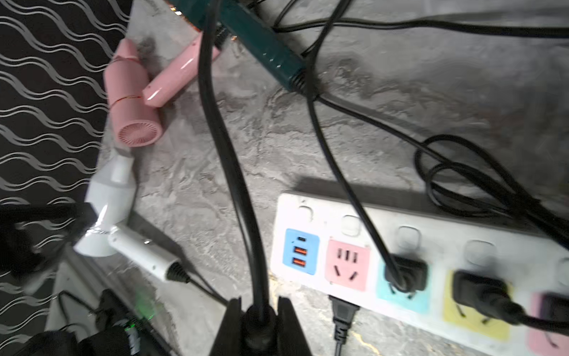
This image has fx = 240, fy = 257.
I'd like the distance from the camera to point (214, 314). Roughly 30.2 centimetres.
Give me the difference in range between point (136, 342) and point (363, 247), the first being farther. Roughly 13.7 centimetres.
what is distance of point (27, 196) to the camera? Roughly 41.7 centimetres.
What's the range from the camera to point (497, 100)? Roughly 20.2 centimetres.
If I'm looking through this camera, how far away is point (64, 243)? Roughly 17.7 centimetres.
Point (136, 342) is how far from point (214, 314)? Roughly 15.5 centimetres.
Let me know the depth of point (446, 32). Roughly 21.9 centimetres.
